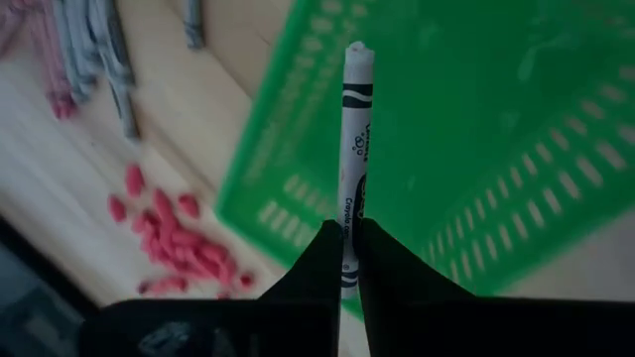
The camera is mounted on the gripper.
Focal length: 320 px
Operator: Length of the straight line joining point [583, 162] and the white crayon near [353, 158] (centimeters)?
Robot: Approximately 8.2 cm.
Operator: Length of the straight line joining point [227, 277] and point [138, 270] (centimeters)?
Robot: Approximately 12.8 cm.
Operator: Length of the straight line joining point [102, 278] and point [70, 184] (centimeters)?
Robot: Approximately 12.3 cm.
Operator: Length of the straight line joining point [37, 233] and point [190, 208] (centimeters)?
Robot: Approximately 26.8 cm.
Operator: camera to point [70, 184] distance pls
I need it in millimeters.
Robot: Approximately 296 mm.
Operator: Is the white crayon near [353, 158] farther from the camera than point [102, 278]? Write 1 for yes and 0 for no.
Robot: 0
